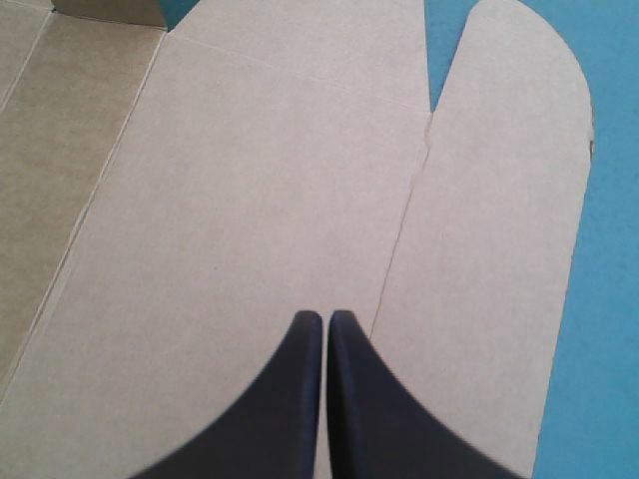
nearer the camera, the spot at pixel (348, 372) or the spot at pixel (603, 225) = the spot at pixel (348, 372)
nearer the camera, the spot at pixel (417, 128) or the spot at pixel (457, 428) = the spot at pixel (457, 428)
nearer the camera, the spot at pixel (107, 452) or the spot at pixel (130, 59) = the spot at pixel (107, 452)
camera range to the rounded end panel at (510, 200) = 30.0 cm
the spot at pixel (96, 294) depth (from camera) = 29.3 cm
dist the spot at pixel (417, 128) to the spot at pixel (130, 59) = 19.7 cm
